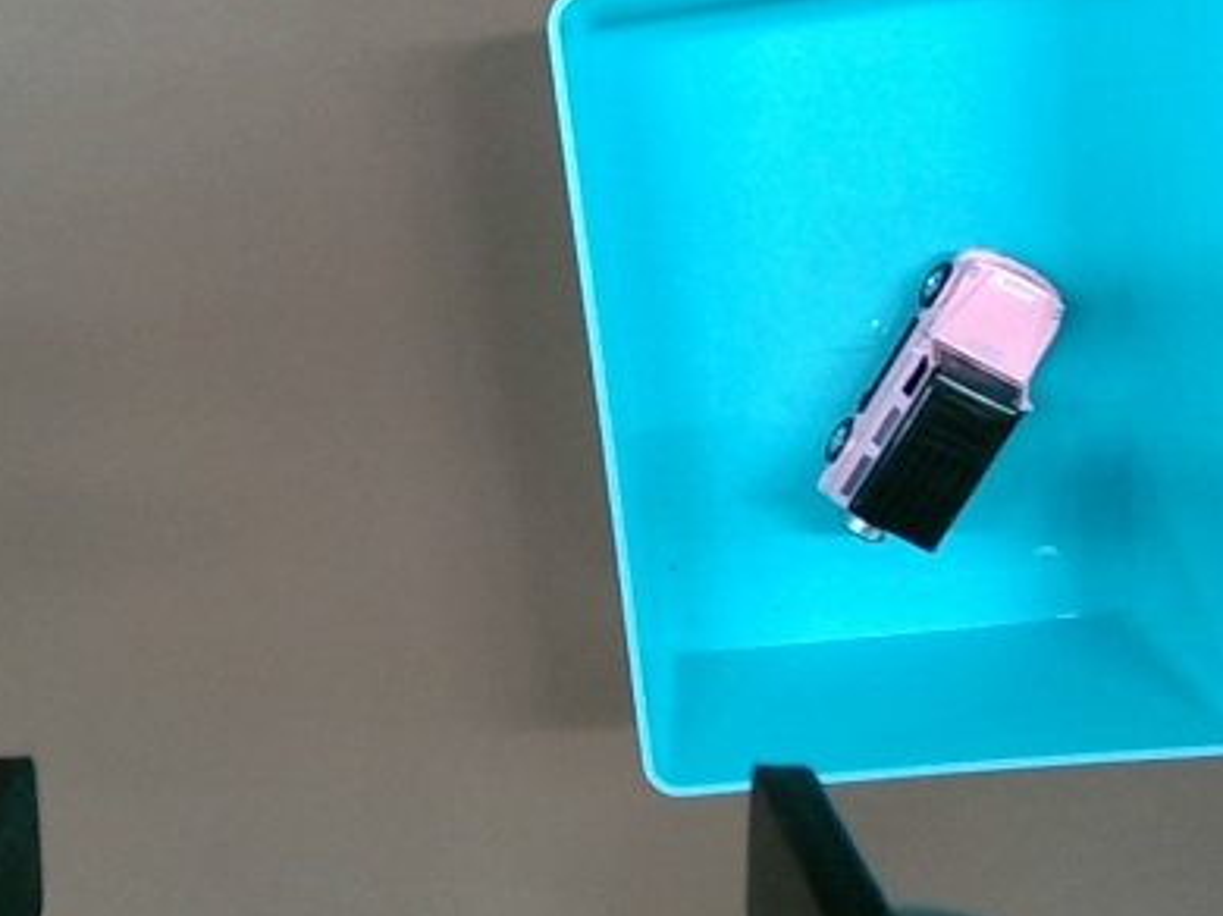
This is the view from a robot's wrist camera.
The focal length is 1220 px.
the jeep seen at 942,396 width estimate - 0.06m
the jeep seen at 942,396 length estimate - 0.13m
the bin seen at 732,315 camera range - 0.55m
measured depth of the jeep seen at 942,396 - 0.49m
